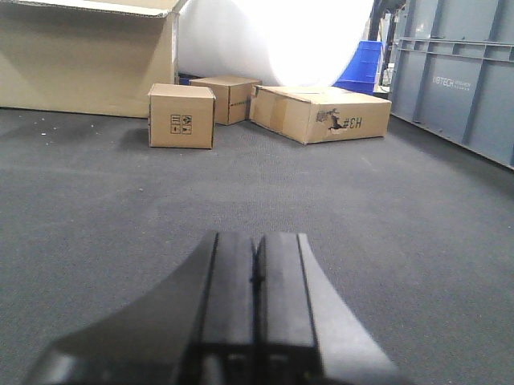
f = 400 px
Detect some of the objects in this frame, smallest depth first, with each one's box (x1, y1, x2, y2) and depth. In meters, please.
- brown cardboard box: [149, 84, 215, 148]; 0.719 m
- brown cardboard box: [250, 86, 391, 144]; 0.828 m
- brown cardboard box: [0, 0, 186, 117]; 0.885 m
- gray plastic crate: [391, 0, 514, 168]; 0.918 m
- brown cardboard box: [190, 75, 262, 125]; 0.931 m
- blue plastic crate: [334, 41, 383, 95]; 1.487 m

